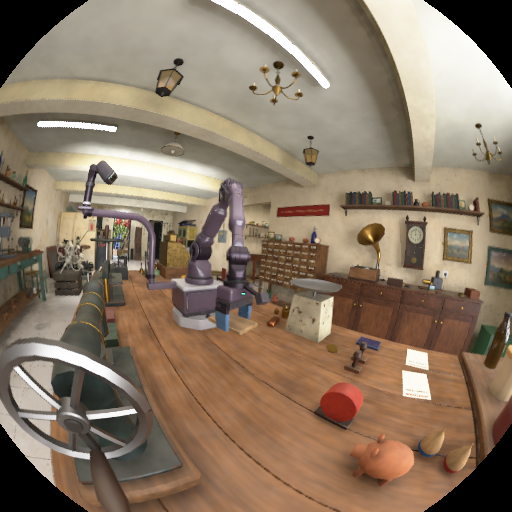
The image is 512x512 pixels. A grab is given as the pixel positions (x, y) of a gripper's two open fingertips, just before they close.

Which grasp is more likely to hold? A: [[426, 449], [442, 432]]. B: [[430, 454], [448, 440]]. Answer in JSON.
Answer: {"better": "A", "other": "slips"}

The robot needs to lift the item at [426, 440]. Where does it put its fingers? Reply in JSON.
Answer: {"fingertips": [[428, 432], [442, 446]]}

